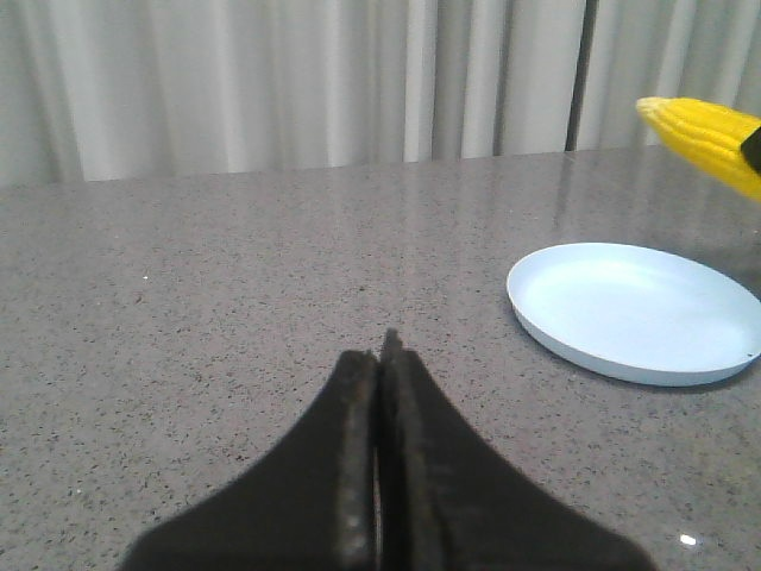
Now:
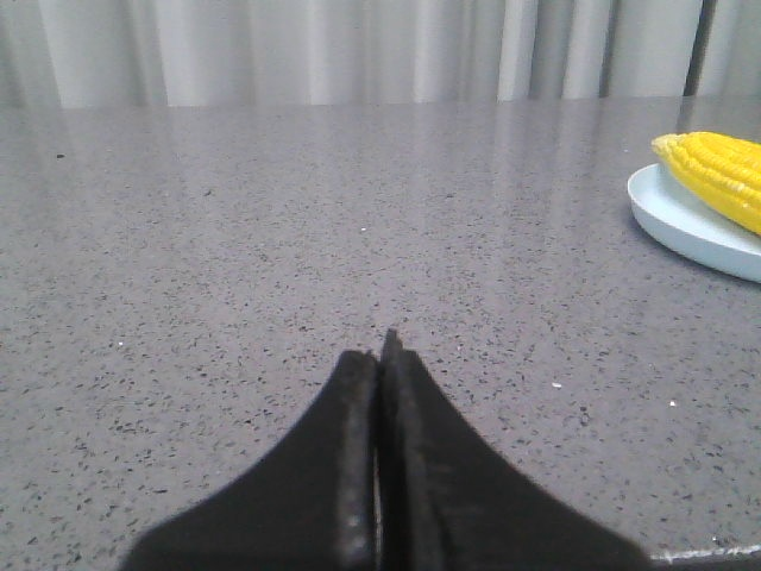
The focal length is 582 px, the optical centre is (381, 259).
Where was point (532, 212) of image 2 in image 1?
[434, 302]
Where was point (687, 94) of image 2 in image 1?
[569, 149]
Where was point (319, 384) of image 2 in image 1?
hidden
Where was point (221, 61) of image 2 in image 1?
[138, 134]
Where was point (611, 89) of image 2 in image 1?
[505, 142]
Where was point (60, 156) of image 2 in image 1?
out of view
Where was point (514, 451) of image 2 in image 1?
hidden
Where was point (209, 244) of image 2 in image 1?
[149, 363]
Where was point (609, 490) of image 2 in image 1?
out of view
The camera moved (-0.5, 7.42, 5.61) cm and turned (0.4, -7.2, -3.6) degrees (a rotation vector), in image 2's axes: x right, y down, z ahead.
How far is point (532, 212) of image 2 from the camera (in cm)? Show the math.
Match in image 1: (434, 302)
Lens distortion: small
Without the rotation = (434, 302) rotated by (-0.4, 7.2, 3.6) degrees = (506, 313)
Parallax in y = 313 - 212 = 101 px
Pixels from centre = 313 - 259 = 54 px
Depth = (focal length · move down - pixels from centre · move ahead) / parallax = (582 · 7.42 - 54 · 5.61) / 101 = (4318.44 - 302.94) / 101 = 4015.5 / 101 = 39.8 cm
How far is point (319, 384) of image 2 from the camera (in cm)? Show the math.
Match in image 1: hidden, so can't triangulate
Depth ≈ 24.5 cm
